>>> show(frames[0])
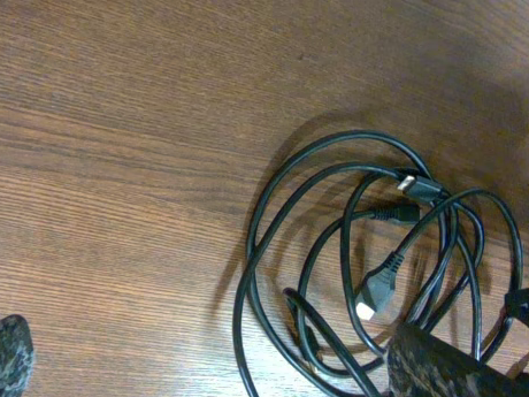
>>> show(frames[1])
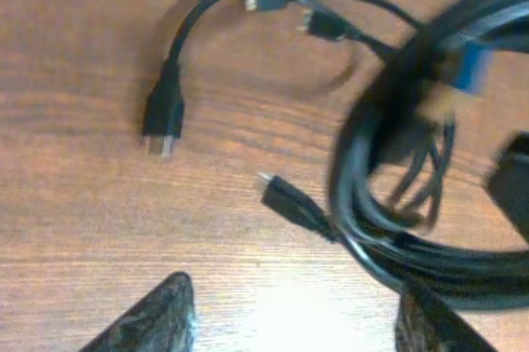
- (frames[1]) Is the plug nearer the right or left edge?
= left
